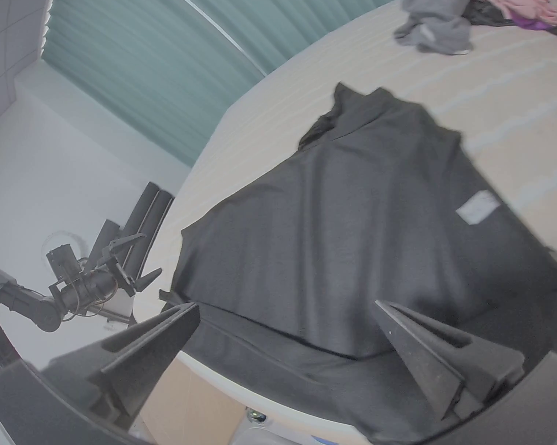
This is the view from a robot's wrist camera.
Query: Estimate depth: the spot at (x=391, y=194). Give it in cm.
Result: approximately 17.5cm
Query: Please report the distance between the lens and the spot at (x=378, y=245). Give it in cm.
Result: approximately 16.5cm
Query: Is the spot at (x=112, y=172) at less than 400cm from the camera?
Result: yes
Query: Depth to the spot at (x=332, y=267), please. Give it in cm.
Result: approximately 18.8cm
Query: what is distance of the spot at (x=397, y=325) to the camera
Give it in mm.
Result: approximately 66mm
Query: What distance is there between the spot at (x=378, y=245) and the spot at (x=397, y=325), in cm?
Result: approximately 11.0cm
